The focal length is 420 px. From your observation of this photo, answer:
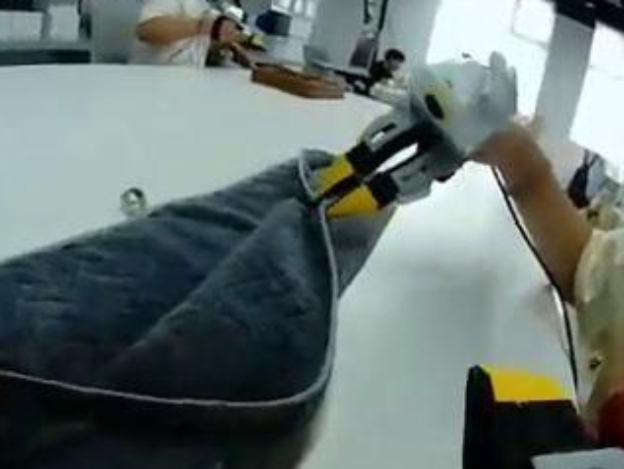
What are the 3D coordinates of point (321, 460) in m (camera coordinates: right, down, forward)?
(0.010, 0.108, 0.181)

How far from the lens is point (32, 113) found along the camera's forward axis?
49.6 centimetres

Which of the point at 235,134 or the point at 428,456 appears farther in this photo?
the point at 235,134

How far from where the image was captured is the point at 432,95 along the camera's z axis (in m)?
0.321

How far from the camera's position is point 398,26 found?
5283mm

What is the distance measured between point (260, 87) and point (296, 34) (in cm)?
376.2

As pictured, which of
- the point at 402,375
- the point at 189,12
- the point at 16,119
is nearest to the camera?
the point at 402,375

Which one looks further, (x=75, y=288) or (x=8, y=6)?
(x=8, y=6)

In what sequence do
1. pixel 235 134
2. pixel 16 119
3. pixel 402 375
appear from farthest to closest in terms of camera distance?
1. pixel 235 134
2. pixel 16 119
3. pixel 402 375

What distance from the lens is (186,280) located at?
10.59 inches

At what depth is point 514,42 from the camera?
4844 mm

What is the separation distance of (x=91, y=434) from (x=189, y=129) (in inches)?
22.10

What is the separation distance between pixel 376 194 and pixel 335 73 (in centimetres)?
212.5

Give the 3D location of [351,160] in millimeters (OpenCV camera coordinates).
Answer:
(37, -66, 375)

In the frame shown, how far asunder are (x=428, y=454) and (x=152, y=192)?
12.97 inches

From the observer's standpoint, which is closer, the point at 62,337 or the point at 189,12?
the point at 62,337

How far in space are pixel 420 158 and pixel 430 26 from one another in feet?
18.831

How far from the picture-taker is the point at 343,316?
0.295m

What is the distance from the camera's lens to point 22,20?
172.8 centimetres

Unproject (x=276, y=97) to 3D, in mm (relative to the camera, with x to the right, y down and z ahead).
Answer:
(-97, -400, 1180)

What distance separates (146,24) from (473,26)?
510.4cm

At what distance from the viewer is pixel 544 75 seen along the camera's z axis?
4.844 m

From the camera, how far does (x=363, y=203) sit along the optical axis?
0.370 meters
